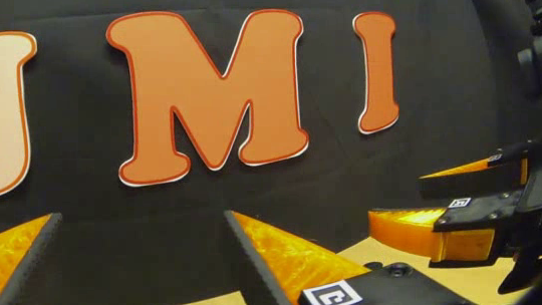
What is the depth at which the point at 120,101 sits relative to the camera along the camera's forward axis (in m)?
0.438

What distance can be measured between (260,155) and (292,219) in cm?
18.8

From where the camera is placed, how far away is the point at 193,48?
0.466 meters

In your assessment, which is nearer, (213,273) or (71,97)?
(71,97)

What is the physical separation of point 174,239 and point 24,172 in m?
0.287

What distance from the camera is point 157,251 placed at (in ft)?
1.757

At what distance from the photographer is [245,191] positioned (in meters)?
0.575

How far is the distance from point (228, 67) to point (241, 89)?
0.046 meters

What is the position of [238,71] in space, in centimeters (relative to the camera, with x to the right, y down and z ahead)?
(-5.1, -14.8, 50.9)

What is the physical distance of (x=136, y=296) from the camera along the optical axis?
0.547 m

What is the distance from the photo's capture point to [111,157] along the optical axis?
17.74 inches

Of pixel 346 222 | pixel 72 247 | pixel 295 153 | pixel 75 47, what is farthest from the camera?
pixel 346 222

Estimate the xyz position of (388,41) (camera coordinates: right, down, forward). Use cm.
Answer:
(30.8, -27.0, 71.4)

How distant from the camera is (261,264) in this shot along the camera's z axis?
0.110 meters

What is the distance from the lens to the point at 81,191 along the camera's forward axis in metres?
0.442

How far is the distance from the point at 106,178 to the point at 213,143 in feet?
0.592

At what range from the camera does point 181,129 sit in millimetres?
487

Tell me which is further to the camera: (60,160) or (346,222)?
(346,222)

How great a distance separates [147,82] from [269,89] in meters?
0.209

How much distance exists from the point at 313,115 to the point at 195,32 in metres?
0.280

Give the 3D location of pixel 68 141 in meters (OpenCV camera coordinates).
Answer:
(-0.299, -0.007, 0.414)

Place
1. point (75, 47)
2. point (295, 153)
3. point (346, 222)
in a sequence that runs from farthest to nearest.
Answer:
point (346, 222), point (295, 153), point (75, 47)
